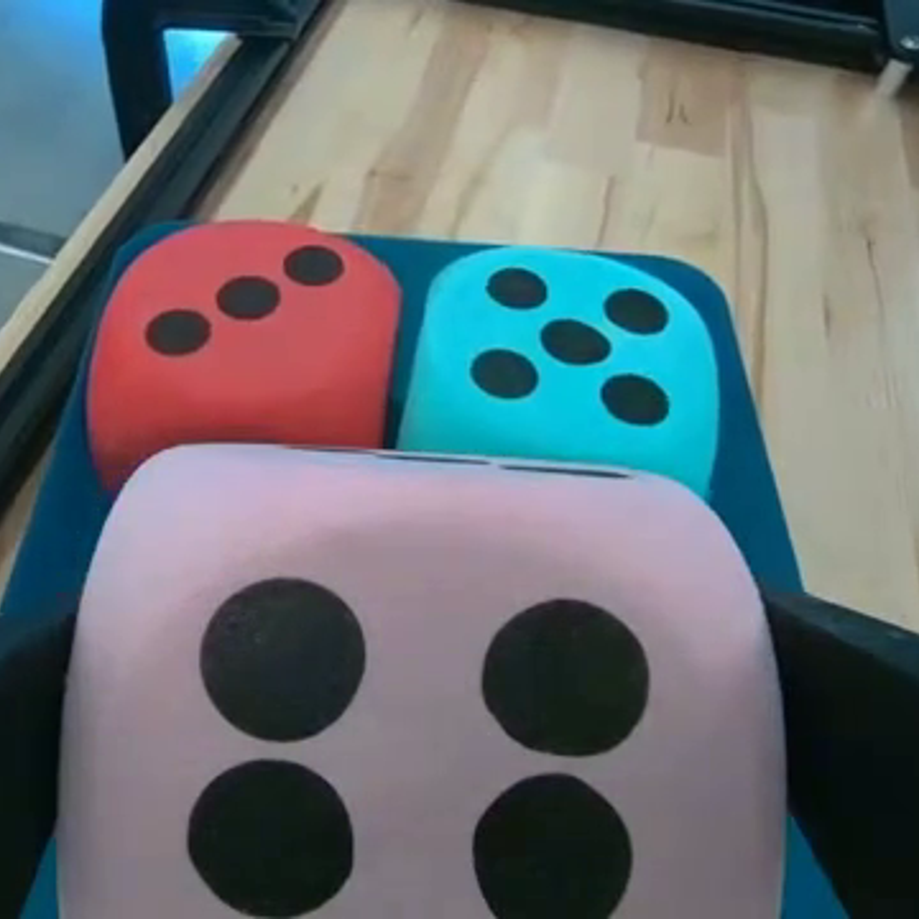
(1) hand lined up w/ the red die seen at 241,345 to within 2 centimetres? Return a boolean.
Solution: false
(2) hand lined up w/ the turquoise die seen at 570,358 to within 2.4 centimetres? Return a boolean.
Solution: false
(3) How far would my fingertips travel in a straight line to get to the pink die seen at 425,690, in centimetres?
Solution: ~2.8 centimetres
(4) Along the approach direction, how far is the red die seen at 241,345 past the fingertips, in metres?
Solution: ~0.112 metres
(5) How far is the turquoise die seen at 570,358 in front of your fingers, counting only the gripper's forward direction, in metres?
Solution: ~0.112 metres
